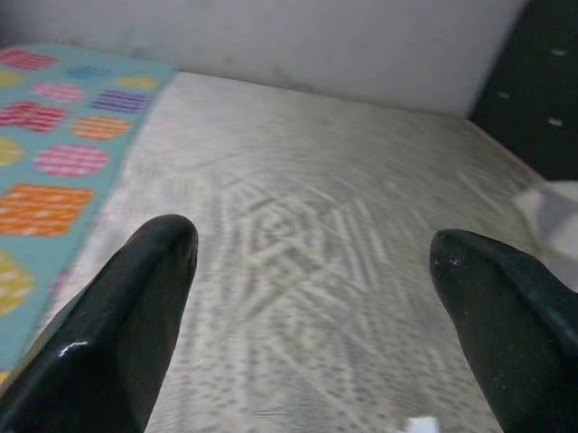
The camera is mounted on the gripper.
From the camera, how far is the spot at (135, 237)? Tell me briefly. Depth: 3 inches.
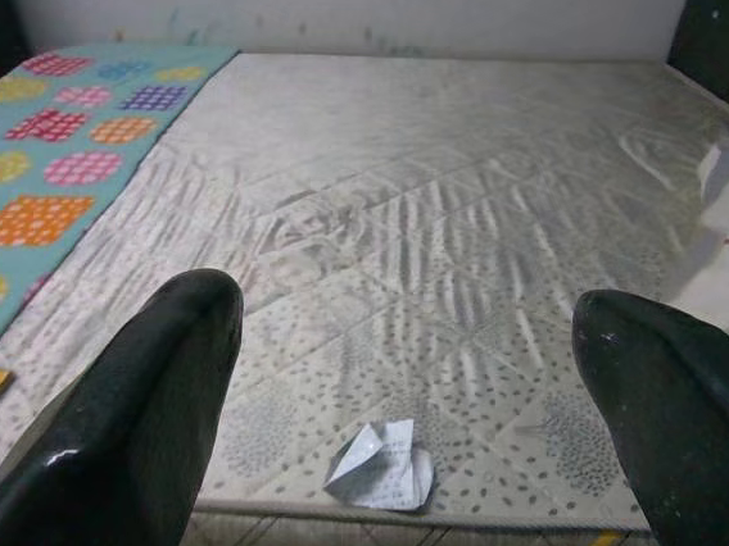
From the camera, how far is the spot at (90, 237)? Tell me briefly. Depth: 30 inches.
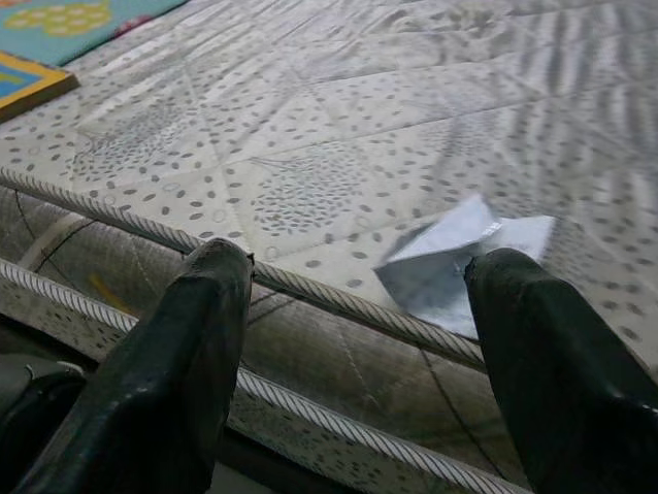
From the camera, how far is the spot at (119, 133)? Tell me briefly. Depth: 13 inches.
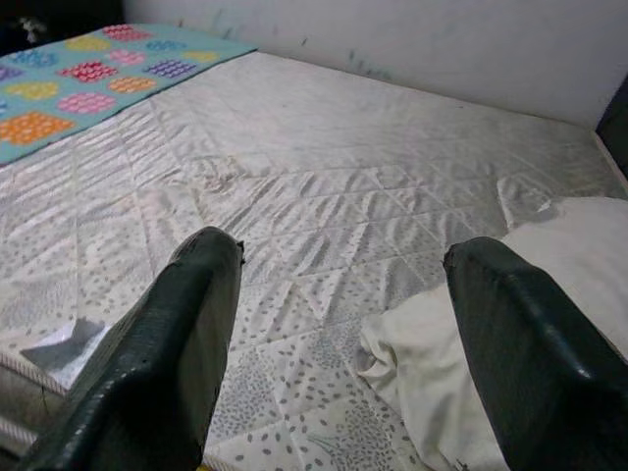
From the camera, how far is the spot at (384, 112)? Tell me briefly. Depth: 46 inches.
